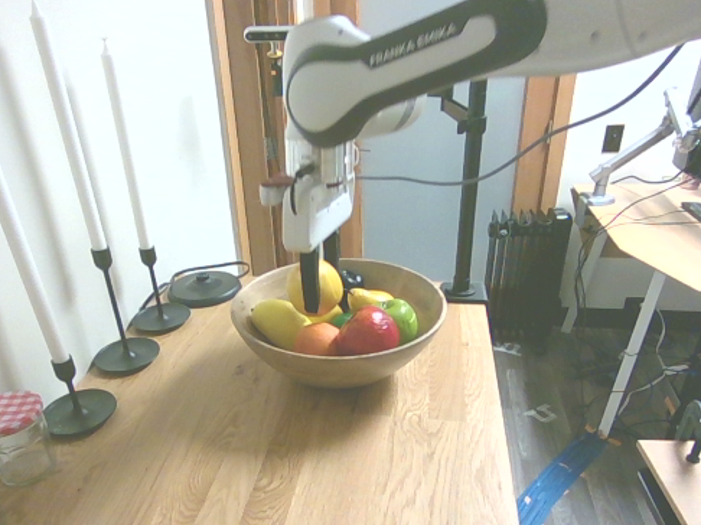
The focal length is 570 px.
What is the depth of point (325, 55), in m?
0.550
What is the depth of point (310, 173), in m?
0.697
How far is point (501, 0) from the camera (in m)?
0.459
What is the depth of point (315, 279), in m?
0.758
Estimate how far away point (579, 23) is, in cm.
45.7
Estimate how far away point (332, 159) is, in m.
0.698
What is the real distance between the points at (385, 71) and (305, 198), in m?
0.184
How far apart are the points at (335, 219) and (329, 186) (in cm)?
5.9
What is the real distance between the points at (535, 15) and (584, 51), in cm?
5.5
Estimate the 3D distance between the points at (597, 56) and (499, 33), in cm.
8.7
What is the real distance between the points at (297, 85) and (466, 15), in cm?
17.0
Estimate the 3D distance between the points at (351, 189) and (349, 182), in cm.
1.3
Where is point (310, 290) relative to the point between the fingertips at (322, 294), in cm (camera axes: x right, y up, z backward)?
-1.8, 0.3, 4.7
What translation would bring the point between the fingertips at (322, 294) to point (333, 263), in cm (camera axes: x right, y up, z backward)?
1.7, 4.7, -0.9
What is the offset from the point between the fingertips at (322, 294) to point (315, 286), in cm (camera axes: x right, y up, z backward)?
-1.2, 0.8, 5.3
